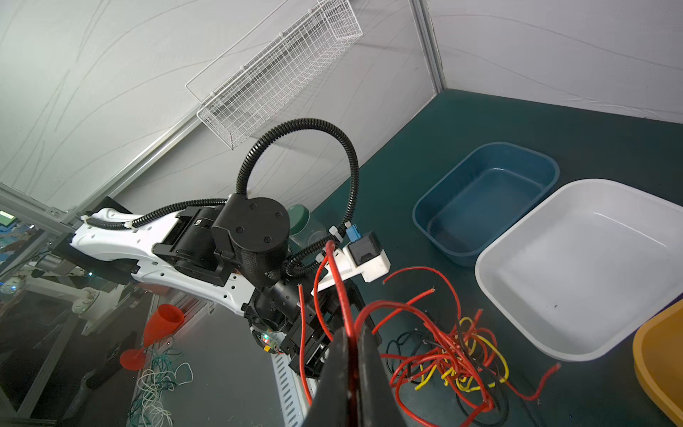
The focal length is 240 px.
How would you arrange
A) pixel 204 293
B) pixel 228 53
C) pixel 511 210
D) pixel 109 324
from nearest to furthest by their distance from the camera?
pixel 204 293 < pixel 511 210 < pixel 228 53 < pixel 109 324

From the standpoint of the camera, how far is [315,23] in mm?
586

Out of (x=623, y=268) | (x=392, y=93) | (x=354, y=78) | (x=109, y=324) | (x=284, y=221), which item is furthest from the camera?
(x=109, y=324)

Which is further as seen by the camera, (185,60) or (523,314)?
(185,60)

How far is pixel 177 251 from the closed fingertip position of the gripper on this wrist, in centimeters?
26.4

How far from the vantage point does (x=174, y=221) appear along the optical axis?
1.008 feet

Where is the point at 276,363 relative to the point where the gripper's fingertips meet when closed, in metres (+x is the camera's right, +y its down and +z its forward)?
(-0.165, 0.271, 0.428)

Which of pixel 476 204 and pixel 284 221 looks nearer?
pixel 284 221

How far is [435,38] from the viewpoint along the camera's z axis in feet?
2.455

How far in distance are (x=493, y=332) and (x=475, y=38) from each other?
0.666m

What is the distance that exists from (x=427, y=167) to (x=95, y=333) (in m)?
1.479

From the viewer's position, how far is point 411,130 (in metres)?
0.788

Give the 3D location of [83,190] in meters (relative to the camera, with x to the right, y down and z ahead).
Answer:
(-0.608, -0.032, 0.540)

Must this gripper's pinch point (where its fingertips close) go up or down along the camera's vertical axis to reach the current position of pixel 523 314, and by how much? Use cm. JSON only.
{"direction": "down", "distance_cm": 10.1}

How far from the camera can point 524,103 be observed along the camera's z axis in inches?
24.30

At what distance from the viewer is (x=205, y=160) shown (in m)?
0.625

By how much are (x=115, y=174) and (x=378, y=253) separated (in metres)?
0.656

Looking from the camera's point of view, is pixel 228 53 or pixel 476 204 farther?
pixel 228 53

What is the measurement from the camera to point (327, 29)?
60.8 cm

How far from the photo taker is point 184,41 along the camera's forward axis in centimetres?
51.0

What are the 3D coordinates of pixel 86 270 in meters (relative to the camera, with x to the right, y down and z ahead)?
(-0.377, 0.086, 0.339)

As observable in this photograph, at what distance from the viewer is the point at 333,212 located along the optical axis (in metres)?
0.738

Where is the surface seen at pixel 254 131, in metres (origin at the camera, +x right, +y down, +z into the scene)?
(-0.265, -0.187, 0.642)

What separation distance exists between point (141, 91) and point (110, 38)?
89 mm

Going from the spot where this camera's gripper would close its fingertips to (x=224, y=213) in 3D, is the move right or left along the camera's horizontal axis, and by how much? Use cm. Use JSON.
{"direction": "left", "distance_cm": 12.5}

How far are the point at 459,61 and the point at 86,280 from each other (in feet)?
3.148

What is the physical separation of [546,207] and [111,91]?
0.843 m
